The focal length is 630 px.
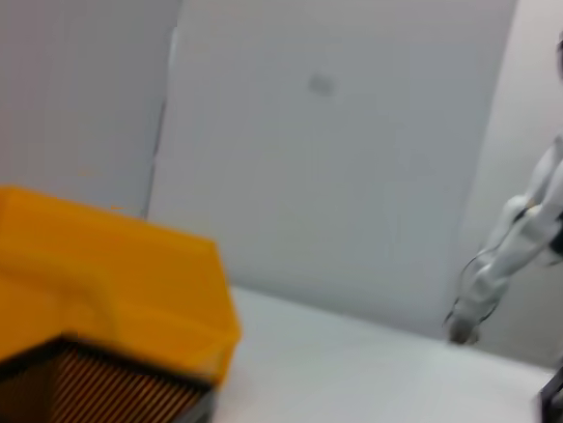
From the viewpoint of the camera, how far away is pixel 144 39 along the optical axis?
74.4 centimetres

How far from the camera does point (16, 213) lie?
1.585ft

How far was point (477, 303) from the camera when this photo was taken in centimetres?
183.8

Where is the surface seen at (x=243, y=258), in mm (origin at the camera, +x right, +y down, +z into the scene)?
(-50, 61, 816)

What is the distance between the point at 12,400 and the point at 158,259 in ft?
0.715

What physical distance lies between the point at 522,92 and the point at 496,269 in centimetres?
86.8

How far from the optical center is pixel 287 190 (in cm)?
79.8

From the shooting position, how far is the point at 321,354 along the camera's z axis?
615mm

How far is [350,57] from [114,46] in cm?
27.6

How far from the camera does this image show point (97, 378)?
0.261m

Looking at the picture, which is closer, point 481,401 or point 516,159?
point 481,401

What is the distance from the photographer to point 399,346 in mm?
682

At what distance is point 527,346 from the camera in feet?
8.215

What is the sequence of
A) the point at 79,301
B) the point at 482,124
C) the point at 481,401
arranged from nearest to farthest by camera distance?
the point at 79,301
the point at 481,401
the point at 482,124

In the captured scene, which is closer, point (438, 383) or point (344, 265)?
point (438, 383)

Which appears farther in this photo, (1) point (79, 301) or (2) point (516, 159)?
(2) point (516, 159)

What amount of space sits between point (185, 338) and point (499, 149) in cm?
218.3

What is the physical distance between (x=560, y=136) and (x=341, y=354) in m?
1.496

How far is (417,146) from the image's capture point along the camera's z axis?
0.763 metres

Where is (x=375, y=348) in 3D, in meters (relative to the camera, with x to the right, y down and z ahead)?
(0.098, 0.144, 0.659)

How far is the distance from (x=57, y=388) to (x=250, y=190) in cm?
55.5

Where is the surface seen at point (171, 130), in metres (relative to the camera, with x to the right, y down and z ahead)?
(-0.143, -0.106, 0.823)

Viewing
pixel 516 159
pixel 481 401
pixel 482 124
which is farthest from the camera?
pixel 516 159
